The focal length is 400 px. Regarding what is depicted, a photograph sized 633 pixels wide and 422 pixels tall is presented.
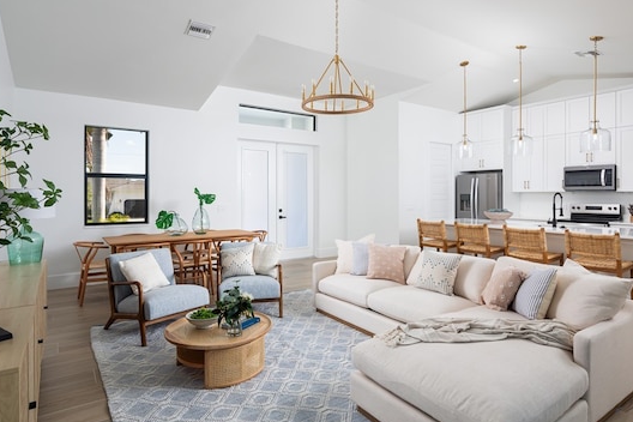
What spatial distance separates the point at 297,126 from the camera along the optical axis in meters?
7.73

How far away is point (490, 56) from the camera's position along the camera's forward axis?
582 cm

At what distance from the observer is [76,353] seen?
3.46 meters

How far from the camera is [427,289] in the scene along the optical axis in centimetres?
368

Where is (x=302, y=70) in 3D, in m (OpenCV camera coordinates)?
(-0.20, -2.08, 5.82)

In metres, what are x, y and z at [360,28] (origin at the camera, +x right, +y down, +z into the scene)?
(0.55, -2.31, 4.94)

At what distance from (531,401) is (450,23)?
3.89 meters

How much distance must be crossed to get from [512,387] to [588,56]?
5.06m

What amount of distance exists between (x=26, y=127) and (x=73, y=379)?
6.72 ft

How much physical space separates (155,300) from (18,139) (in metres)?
2.77

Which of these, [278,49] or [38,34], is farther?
[278,49]

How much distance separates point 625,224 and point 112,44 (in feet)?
24.4

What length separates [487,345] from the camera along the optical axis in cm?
231

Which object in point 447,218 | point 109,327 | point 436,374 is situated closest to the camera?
point 436,374

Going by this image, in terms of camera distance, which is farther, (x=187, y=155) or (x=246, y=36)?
(x=187, y=155)

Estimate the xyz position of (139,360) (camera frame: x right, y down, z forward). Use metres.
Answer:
(-1.42, 1.19, 3.29)

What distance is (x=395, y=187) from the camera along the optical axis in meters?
7.01

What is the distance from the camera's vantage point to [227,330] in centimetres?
298

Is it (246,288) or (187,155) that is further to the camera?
(187,155)

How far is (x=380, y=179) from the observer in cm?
735

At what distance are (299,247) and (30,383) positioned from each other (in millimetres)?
6007

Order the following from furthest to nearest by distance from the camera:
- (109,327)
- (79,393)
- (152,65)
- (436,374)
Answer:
(152,65) > (109,327) > (79,393) > (436,374)

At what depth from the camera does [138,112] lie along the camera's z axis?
598 centimetres
